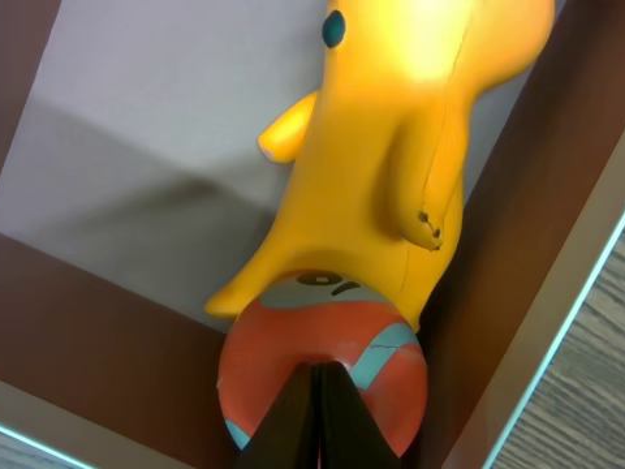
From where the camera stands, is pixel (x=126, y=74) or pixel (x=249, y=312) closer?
Pixel (x=249, y=312).
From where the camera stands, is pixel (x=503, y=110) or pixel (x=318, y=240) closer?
Pixel (x=318, y=240).
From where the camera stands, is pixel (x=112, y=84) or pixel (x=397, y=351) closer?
Pixel (x=397, y=351).
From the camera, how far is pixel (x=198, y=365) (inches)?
6.1 inches.
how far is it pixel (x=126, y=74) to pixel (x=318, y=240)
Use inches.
4.6 inches.
